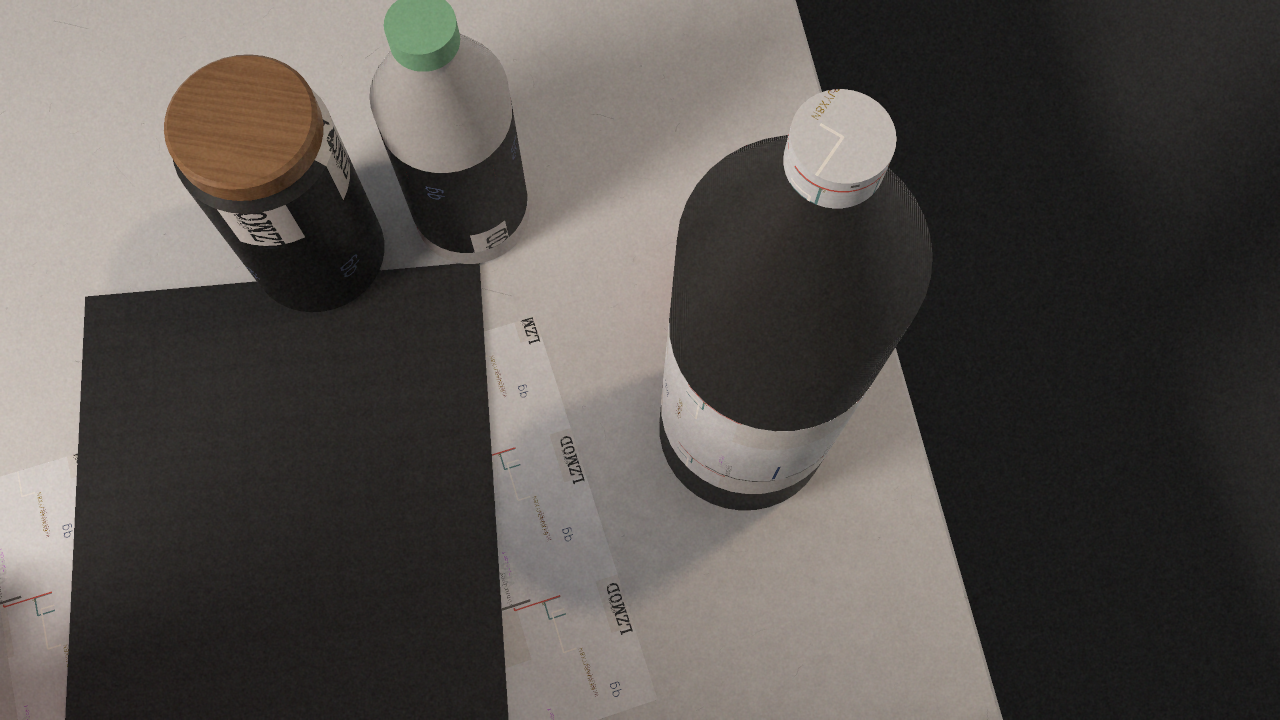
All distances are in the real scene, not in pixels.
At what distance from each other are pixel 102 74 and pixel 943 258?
0.878 metres

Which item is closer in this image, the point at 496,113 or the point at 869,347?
the point at 869,347

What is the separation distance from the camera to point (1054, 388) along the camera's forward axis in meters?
1.079

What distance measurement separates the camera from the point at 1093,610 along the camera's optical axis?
108.7cm

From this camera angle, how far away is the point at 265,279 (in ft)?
2.004

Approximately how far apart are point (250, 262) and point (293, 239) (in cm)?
4.3

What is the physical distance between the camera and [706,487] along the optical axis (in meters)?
0.598

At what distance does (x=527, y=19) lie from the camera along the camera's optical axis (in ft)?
2.346

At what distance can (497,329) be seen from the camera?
2.142ft

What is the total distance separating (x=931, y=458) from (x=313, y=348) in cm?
99.9

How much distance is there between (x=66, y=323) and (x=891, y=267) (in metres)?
0.471

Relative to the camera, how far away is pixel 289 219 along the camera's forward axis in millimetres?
545

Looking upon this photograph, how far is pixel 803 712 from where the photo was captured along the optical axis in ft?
1.941

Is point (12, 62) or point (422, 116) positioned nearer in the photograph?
point (422, 116)

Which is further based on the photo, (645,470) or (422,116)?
(645,470)

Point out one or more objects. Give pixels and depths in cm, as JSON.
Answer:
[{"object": "bottle", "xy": [450, 134], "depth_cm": 53.8}]

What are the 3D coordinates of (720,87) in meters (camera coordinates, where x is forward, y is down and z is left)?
(0.702, -0.158, -0.047)

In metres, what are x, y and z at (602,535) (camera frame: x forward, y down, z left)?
(0.618, 0.089, 0.019)
